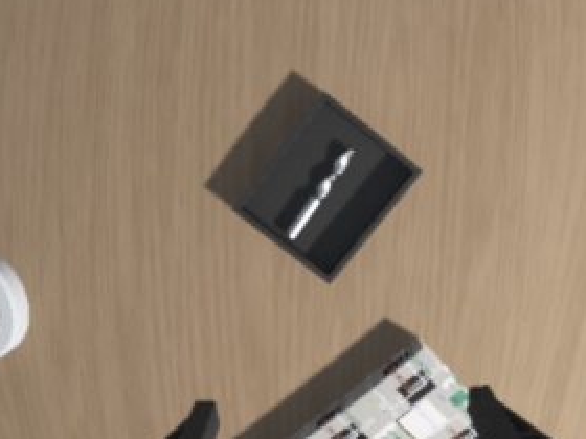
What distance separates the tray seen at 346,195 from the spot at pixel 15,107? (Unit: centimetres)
~26.4 centimetres.
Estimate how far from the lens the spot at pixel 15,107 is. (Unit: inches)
~13.7 inches.
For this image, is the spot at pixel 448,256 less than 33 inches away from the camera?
Yes.
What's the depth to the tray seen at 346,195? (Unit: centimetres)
~34.1 centimetres.
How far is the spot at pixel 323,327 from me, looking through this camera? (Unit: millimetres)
~361 millimetres.
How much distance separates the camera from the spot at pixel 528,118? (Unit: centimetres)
~32.6 centimetres.
